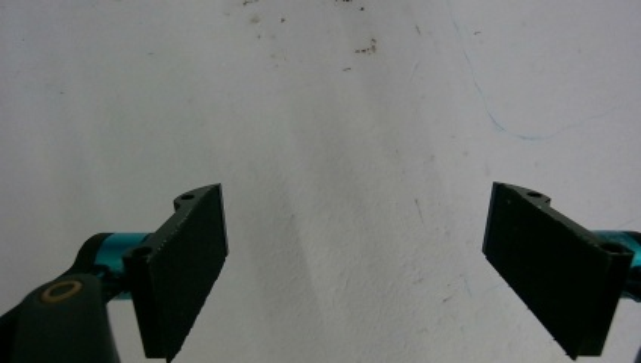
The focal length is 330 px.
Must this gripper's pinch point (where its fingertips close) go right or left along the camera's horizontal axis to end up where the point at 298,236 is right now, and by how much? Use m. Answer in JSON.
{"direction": "left", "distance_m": 0.020}

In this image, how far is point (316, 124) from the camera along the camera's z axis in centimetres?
18.1

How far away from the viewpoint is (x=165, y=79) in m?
0.168

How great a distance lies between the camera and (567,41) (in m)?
0.214

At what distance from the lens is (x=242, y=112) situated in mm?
174

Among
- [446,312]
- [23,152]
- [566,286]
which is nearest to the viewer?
[566,286]

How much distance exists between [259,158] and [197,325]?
0.090 metres

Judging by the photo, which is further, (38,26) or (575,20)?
(575,20)

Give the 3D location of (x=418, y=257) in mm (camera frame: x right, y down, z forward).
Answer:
(56, 43, 186)

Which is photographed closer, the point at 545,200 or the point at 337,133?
the point at 545,200

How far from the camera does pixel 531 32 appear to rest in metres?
0.209

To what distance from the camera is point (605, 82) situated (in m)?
0.217

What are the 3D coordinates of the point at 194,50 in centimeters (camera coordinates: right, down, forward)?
(-6.6, -6.8, 17.2)

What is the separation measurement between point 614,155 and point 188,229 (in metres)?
0.265

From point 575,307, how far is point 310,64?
157 mm

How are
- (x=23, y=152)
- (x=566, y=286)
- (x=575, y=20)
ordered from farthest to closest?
(x=575, y=20), (x=23, y=152), (x=566, y=286)

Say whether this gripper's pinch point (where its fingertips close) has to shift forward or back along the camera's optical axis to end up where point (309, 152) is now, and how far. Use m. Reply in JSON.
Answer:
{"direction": "forward", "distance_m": 0.067}

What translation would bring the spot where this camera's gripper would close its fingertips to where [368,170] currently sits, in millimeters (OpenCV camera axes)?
(18, -13, 72)

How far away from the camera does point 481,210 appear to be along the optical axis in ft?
0.639

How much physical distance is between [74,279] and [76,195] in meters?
0.120

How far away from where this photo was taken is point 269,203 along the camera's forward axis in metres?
0.173

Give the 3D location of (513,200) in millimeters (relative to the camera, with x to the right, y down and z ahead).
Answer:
(52, 5, 89)

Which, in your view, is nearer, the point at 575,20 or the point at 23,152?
the point at 23,152

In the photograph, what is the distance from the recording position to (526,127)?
0.671ft

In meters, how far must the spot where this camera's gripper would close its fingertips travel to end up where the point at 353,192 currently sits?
0.070

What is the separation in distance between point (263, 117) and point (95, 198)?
91 millimetres

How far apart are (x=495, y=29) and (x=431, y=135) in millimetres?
82
